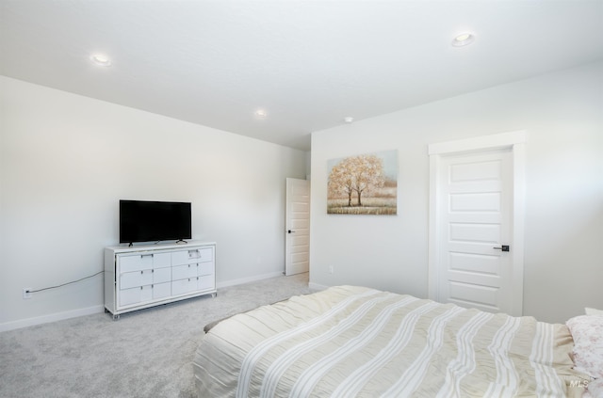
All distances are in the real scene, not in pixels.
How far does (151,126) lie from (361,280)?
370cm

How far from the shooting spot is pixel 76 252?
332 centimetres

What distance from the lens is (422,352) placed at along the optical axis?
1367mm

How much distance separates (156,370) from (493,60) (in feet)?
12.5

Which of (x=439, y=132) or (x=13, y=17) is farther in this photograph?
(x=439, y=132)

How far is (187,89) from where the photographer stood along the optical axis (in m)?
3.12

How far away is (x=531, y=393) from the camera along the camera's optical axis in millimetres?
1038

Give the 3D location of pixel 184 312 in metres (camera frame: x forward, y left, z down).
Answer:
(3.44, 1.44, 1.40)

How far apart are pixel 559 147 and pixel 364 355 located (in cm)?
277

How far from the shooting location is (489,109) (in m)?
3.00

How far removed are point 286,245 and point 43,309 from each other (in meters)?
3.54

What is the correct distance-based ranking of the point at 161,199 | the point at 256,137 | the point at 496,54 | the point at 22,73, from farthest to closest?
the point at 256,137 → the point at 161,199 → the point at 22,73 → the point at 496,54

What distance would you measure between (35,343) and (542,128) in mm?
5215

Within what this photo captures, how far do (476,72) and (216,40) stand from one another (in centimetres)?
239

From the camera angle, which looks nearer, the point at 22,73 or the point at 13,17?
the point at 13,17

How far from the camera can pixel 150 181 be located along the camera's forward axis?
12.9 feet

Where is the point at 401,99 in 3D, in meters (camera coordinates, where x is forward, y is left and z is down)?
(3.33, -1.19, -1.19)

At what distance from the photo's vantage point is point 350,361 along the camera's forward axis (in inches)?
49.4

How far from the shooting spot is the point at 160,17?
1.94 metres

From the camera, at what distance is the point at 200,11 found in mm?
1887

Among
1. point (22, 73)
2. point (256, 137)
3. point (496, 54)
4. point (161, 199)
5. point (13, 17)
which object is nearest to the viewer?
point (13, 17)

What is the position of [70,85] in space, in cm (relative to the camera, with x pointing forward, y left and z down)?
(306, 253, -125)
